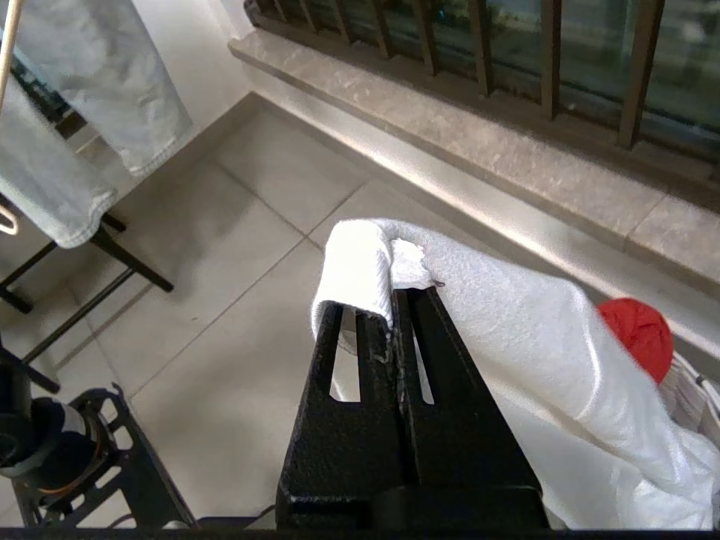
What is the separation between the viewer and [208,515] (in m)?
0.979

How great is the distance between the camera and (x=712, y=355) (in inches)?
30.75

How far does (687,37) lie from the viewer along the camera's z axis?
0.572 m

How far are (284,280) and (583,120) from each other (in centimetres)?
74.3

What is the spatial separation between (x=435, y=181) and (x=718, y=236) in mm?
558

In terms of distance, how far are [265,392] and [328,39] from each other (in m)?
0.829

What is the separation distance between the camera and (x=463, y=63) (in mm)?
887

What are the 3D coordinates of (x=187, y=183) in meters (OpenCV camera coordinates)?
(-0.554, -0.278, 1.546)

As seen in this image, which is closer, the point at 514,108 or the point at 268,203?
the point at 514,108

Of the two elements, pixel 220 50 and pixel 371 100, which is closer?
pixel 371 100

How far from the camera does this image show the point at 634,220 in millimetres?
710

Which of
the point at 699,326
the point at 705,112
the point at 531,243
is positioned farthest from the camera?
the point at 531,243

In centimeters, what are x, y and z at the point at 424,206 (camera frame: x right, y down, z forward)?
(15.6, -15.4, 119.8)

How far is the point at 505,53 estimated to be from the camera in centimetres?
79.3

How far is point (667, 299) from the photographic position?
2.557ft

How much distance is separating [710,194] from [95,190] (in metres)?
0.974

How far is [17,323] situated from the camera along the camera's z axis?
144.1cm

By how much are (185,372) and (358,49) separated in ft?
2.783

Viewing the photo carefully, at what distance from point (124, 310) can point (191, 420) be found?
0.440 metres

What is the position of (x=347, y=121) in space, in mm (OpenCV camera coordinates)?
(-33, -375, 1233)

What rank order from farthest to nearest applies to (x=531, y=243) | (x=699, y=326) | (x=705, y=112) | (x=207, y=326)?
(x=207, y=326)
(x=531, y=243)
(x=699, y=326)
(x=705, y=112)

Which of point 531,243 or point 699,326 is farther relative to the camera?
point 531,243

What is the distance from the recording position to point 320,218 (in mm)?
1288
